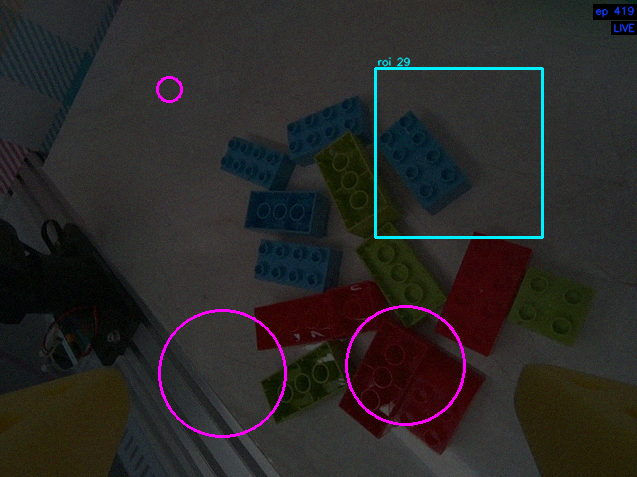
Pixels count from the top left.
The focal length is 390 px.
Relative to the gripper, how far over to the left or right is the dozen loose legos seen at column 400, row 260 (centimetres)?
5.5 centimeters right
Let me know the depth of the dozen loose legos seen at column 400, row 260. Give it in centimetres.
25.7 centimeters
